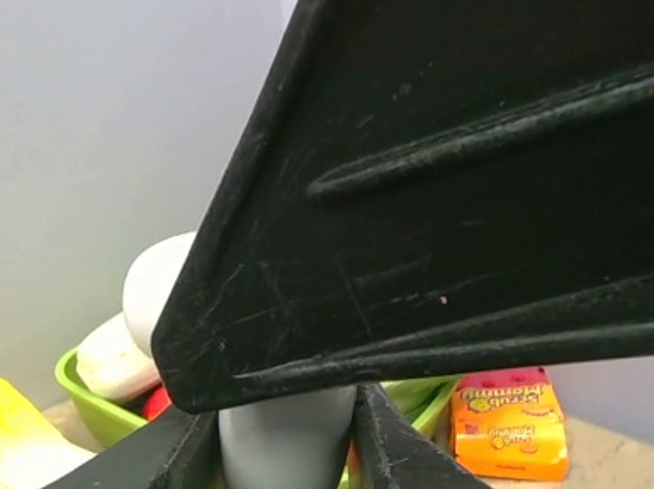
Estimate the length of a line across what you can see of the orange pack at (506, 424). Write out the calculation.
True span ~ 10.4 cm
Edge pixels: (451, 424), (563, 424)
Apparent span = 563 - 451 = 112 px
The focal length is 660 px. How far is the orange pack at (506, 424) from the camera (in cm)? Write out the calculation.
Distance from the camera = focal length * true span / apparent span = 660 * 10.4 / 112 = 61.3 cm
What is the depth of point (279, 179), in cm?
7.8
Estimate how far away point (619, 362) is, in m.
0.687
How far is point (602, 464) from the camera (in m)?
0.618
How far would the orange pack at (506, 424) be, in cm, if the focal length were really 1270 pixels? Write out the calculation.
Distance from the camera = focal length * true span / apparent span = 1270 * 10.4 / 112 = 117.9 cm
